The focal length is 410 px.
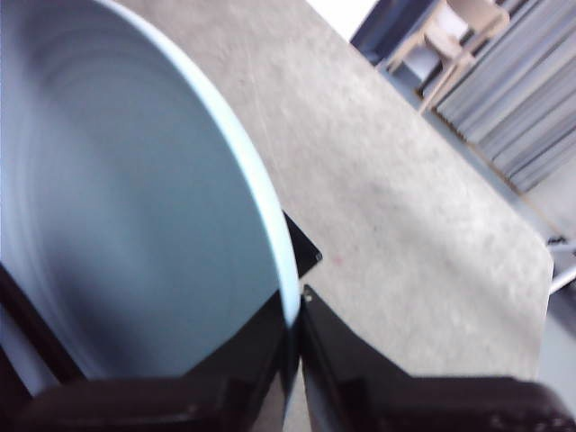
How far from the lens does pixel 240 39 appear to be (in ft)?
1.970

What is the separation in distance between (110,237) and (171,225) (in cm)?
3.6

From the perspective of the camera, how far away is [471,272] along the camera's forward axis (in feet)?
1.811

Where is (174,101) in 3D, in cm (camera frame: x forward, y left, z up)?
(13.1, 3.9, 3.7)

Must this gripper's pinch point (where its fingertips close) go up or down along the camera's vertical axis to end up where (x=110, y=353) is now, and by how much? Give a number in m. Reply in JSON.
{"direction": "down", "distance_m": 0.033}

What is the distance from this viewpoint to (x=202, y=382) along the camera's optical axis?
5.7 centimetres

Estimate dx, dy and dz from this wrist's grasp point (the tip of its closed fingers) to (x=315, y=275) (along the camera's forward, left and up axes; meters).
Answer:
(0.261, -0.020, -0.030)

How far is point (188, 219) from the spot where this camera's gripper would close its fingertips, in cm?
4.6

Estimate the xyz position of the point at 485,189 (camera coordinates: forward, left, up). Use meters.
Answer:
(0.759, -0.352, 0.050)

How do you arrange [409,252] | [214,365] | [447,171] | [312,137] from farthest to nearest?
[447,171]
[312,137]
[409,252]
[214,365]

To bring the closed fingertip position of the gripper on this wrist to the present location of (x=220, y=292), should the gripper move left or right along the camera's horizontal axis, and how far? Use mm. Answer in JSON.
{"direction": "left", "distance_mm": 26}

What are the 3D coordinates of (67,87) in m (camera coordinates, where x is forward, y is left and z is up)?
(0.155, 0.086, 0.049)

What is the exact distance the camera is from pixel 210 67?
1.688ft

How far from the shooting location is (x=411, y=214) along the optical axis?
1.829 ft

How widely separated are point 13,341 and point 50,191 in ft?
0.230

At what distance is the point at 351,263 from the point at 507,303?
0.266 metres

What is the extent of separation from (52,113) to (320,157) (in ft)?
1.258

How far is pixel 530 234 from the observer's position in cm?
74.8

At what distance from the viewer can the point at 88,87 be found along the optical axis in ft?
0.490

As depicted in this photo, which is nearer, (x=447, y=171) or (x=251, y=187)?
(x=251, y=187)

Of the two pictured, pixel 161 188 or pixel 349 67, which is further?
pixel 349 67

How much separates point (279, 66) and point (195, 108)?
0.525 m

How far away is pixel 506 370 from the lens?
459 mm

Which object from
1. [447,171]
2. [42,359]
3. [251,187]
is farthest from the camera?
[447,171]

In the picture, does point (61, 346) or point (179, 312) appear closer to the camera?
point (179, 312)

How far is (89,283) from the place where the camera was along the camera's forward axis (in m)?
0.180

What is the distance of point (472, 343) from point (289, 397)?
15.88 inches
